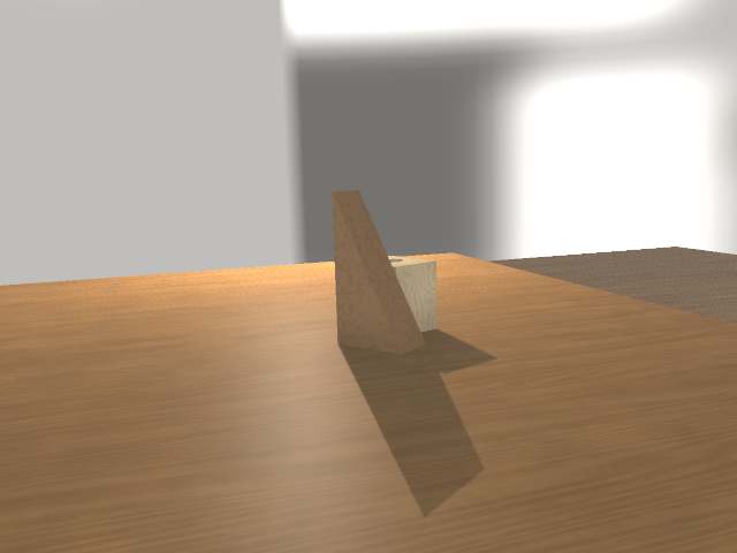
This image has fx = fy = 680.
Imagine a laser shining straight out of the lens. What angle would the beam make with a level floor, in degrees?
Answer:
9
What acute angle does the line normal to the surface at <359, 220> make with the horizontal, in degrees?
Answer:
27
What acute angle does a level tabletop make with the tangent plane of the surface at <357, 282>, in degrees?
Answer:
90
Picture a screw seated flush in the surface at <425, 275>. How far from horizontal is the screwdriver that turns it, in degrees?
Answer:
0
